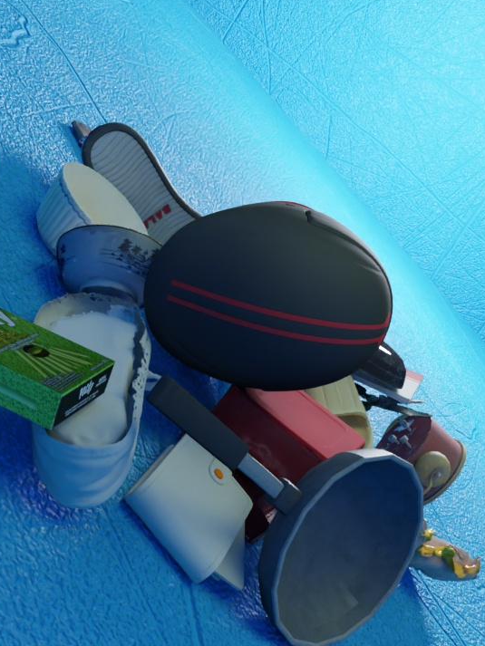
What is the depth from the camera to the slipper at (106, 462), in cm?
64.0
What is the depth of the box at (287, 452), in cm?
79.8
